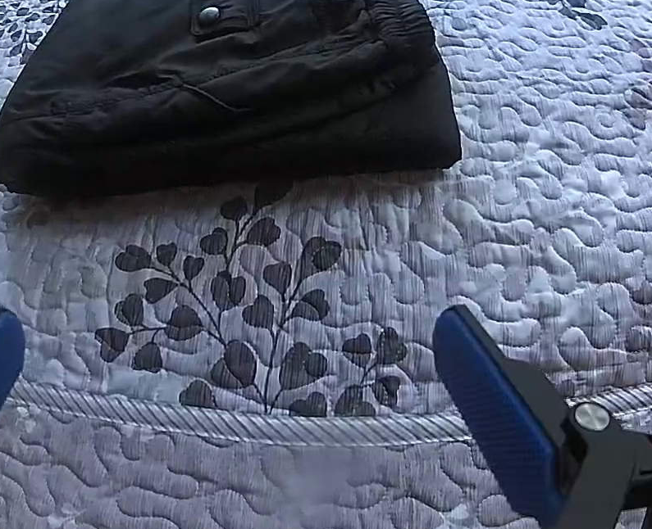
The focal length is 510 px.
<question>How far is the spot at (167, 427) from me, looking through this camera?</question>
<answer>approx. 28.0 cm</answer>
<question>Measure the spot at (494, 106) to the spot at (334, 24), straight line.</question>
<answer>approx. 13.9 cm</answer>
<question>I'd like the distance from the camera to the spot at (143, 112).</question>
<answer>approx. 29.2 cm</answer>
<question>I need to know: is the spot at (494, 106) nearer the camera than the spot at (304, 73) is?</question>
<answer>no</answer>
<question>the depth at the spot at (397, 346)?</question>
<answer>approx. 29.3 cm</answer>
